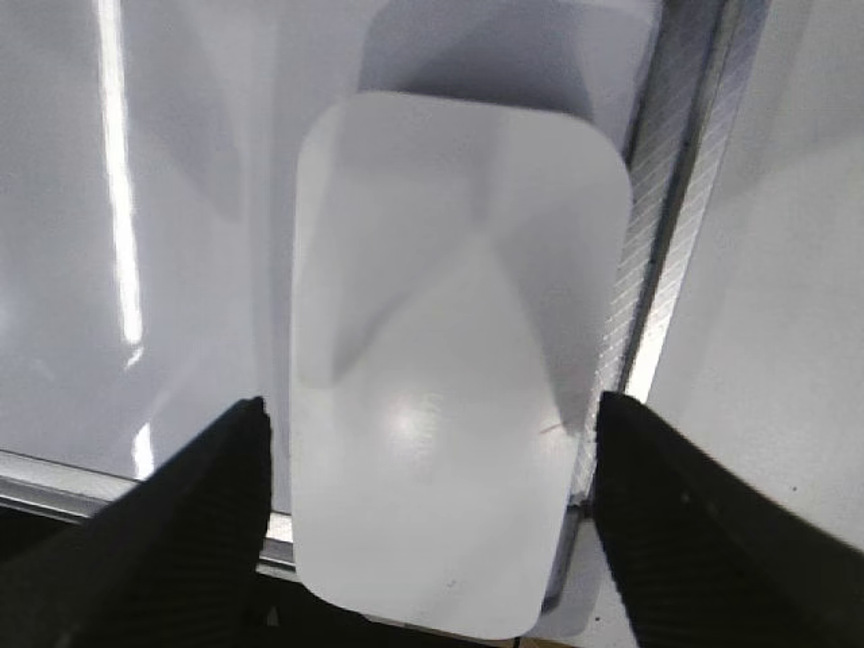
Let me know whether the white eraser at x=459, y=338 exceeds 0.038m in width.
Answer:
Yes.
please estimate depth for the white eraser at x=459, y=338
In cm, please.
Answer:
Maybe 12.9cm.
